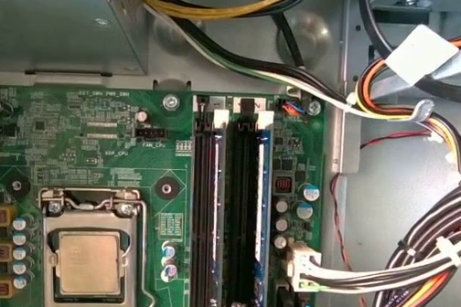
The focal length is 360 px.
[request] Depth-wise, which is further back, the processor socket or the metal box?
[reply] the processor socket
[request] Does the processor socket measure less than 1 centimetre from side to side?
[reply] no
